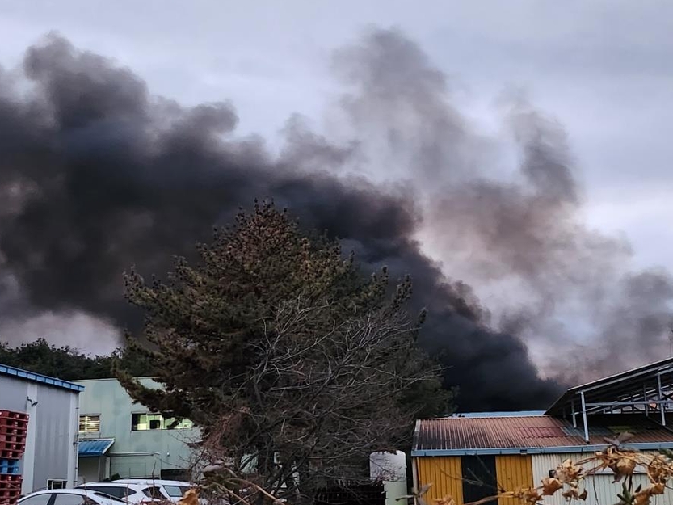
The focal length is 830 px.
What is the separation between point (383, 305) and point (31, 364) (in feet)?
141

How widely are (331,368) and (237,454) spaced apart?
356 centimetres

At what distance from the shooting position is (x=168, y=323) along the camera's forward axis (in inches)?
1068

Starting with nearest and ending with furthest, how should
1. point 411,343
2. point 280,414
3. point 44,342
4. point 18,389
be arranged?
point 280,414 < point 18,389 < point 411,343 < point 44,342

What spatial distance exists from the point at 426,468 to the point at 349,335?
459 cm

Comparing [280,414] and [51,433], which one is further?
[51,433]

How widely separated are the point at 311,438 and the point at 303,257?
1064 cm

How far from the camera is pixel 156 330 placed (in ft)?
90.9

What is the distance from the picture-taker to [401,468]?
1244 inches

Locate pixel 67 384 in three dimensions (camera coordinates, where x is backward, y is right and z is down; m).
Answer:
(-28.30, -9.21, 4.52)

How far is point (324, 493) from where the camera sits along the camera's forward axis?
970 inches

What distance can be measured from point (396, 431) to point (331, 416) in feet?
14.0

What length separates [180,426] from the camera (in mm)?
43695

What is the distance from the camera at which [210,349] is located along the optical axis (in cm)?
2628

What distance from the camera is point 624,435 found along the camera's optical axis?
2301 millimetres

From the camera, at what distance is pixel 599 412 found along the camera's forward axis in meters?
27.7

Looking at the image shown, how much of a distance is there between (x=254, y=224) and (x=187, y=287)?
4.31 m

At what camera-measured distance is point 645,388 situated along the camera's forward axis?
25791mm

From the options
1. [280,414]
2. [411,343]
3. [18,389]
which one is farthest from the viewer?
[411,343]

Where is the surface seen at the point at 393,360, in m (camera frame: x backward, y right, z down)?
(-30.68, 2.07, 3.99)

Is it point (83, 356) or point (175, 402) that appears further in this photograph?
point (83, 356)

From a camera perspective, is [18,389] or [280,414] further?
[18,389]

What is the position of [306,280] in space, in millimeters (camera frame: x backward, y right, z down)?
(-27380, -991, 941)
